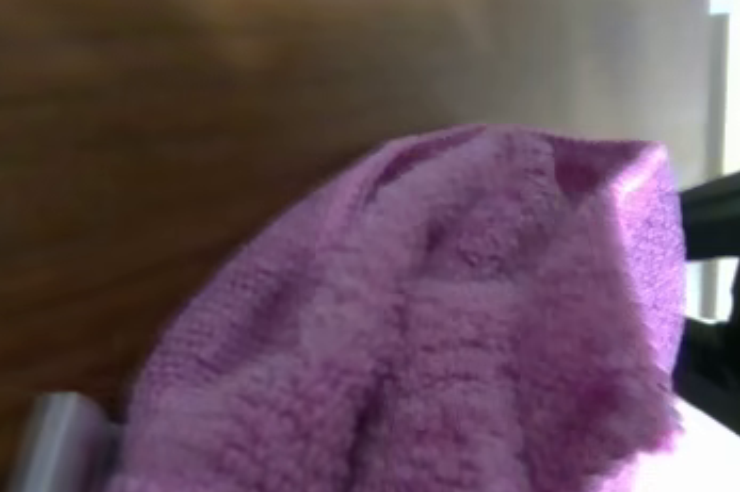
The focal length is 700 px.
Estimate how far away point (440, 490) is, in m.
0.07
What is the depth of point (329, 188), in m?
0.12
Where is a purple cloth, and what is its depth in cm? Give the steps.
Location: (406, 397)
Opposite edges: (131, 422), (674, 422)
Size in pixels = 674 - 131 = 543 px
Real size ≈ 6.3 cm
Distance from the camera = focal length × real size / size in pixels = 700 × 6.3 / 543 = 8.1 cm
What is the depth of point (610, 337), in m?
0.09
